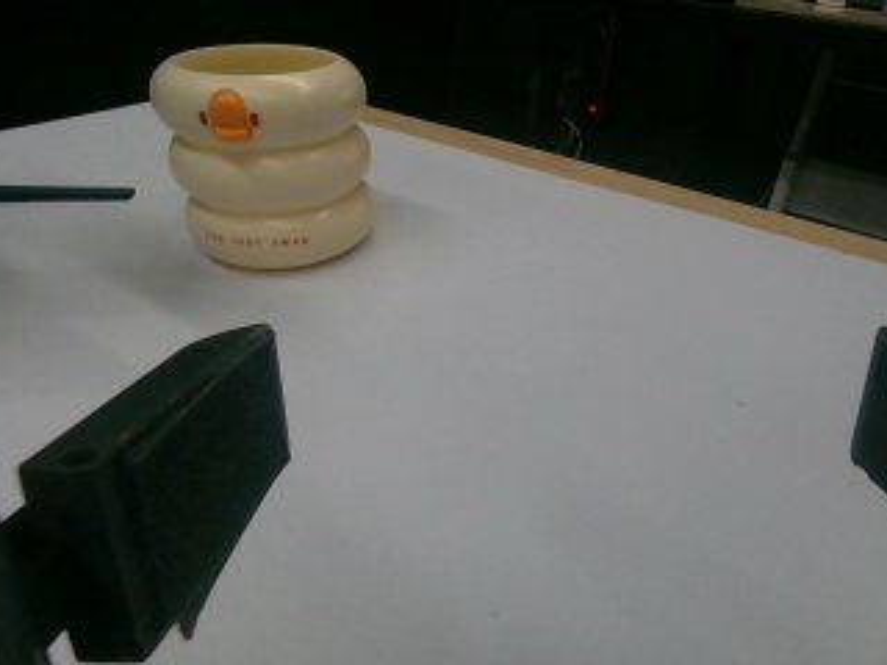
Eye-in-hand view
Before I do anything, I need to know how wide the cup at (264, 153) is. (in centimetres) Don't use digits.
ten centimetres
